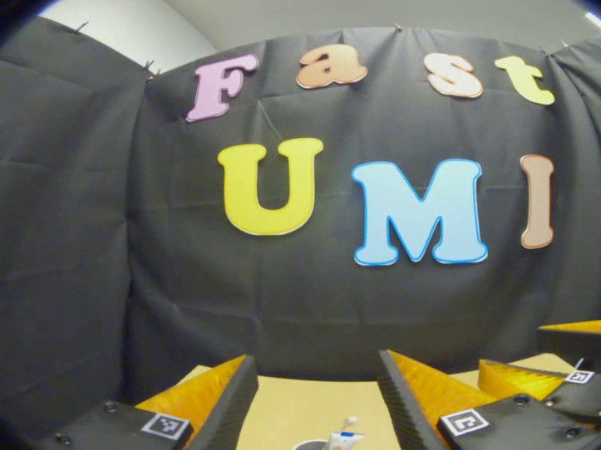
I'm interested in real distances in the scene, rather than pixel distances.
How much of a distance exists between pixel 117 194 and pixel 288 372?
3.617 ft

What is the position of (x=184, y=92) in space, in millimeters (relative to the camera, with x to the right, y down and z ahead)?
(-569, -732, 1051)

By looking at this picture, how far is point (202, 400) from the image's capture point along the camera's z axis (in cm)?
8.4

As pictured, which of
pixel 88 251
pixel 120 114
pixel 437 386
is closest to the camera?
pixel 437 386

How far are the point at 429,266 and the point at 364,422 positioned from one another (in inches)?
20.90

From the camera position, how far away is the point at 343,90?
2.698 feet

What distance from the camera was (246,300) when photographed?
0.83 meters

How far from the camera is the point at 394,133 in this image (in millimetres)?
759

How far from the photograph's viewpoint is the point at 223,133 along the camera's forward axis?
0.94 metres

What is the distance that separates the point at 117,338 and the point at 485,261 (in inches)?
53.63

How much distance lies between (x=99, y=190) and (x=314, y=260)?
95.7 centimetres

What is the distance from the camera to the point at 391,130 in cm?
76.3

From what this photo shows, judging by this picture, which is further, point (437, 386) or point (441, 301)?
point (441, 301)

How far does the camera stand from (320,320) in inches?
30.01

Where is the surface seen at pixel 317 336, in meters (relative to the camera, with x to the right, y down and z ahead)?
(0.049, 0.394, 0.759)

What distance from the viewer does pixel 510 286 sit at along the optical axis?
60.9cm

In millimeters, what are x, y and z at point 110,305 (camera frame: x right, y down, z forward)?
(-756, 342, 804)

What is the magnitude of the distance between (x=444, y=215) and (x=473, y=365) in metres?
0.58

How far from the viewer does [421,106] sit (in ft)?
2.43

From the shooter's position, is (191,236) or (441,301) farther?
(191,236)

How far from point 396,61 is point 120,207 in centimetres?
134.1

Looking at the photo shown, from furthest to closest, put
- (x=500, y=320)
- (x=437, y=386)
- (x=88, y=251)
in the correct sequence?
(x=88, y=251) → (x=500, y=320) → (x=437, y=386)

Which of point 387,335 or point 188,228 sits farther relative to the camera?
point 188,228
